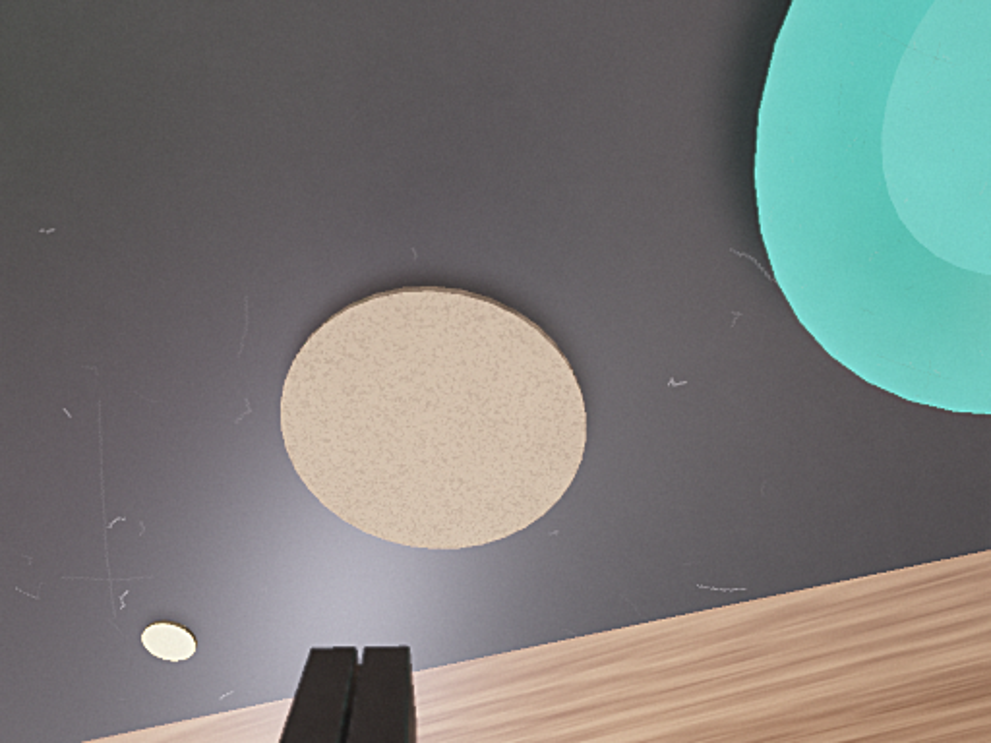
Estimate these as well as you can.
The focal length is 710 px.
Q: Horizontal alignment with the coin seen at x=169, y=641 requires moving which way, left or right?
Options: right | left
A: left
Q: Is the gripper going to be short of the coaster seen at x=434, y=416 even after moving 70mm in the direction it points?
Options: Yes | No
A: Yes
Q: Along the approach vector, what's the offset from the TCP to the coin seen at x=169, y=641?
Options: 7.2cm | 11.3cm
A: 11.3cm
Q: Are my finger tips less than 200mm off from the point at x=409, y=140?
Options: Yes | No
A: Yes
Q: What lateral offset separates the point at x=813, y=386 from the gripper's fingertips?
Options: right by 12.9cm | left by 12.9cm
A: right by 12.9cm
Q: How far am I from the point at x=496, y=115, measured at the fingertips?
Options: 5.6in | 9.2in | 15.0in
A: 5.6in
